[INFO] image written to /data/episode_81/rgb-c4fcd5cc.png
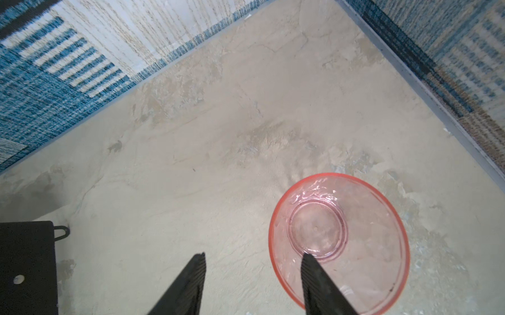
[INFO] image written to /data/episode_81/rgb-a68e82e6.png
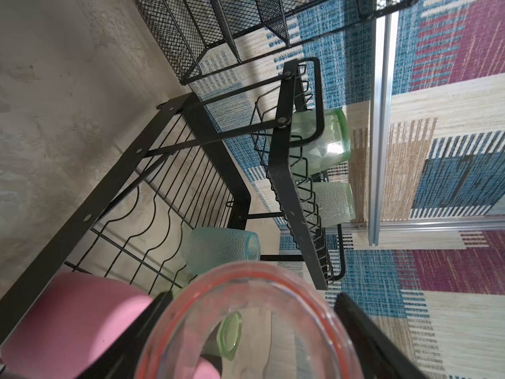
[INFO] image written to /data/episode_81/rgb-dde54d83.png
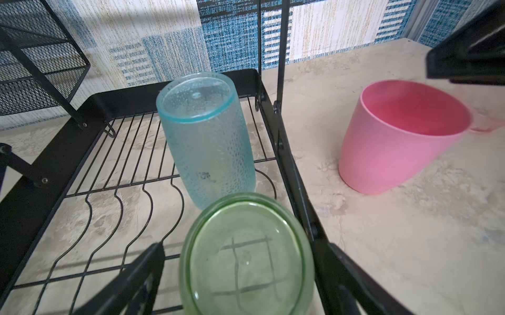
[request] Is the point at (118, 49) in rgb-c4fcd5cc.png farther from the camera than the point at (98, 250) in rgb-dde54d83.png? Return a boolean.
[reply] True
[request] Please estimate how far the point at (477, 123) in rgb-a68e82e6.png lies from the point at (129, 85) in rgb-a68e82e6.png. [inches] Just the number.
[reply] 27.6
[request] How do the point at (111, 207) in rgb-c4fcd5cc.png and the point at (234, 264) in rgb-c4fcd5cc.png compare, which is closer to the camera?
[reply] point at (234, 264) in rgb-c4fcd5cc.png
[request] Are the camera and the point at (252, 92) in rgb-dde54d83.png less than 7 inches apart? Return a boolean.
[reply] False
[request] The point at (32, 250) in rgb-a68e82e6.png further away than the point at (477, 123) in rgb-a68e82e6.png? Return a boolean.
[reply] False
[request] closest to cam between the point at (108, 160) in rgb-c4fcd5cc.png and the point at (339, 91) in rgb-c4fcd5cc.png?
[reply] point at (339, 91) in rgb-c4fcd5cc.png
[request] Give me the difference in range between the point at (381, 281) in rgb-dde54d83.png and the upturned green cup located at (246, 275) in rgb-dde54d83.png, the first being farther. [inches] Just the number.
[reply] 3.2
